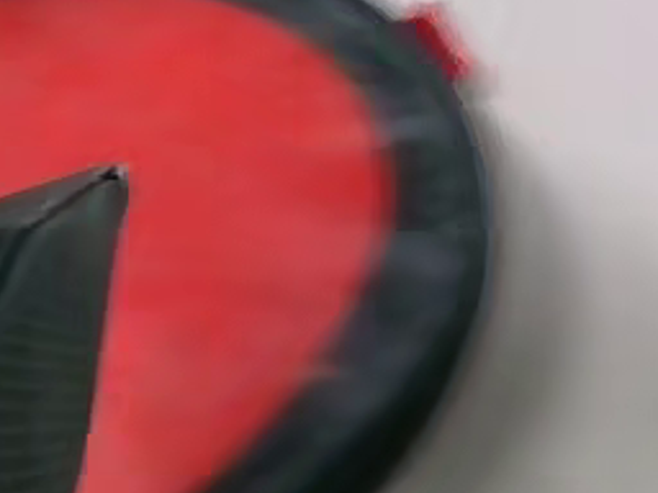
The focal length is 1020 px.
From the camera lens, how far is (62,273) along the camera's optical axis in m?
0.085

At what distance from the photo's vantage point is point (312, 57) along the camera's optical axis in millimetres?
217

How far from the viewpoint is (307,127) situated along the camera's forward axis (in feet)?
0.665

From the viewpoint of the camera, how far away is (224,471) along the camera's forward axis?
0.155m

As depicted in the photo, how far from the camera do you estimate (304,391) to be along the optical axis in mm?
162

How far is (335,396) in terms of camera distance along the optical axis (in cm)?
16.1

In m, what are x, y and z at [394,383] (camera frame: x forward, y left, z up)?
(0.162, -0.010, -0.021)

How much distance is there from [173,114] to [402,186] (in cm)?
5.3

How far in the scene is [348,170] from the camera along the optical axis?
194 mm

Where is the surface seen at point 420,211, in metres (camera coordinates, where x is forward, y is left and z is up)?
(0.185, -0.017, 0.007)

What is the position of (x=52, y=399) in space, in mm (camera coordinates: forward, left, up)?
(84, 22, -12)

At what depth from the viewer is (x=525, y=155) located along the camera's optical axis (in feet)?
0.735

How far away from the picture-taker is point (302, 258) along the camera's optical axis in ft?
0.591

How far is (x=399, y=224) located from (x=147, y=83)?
0.069 meters
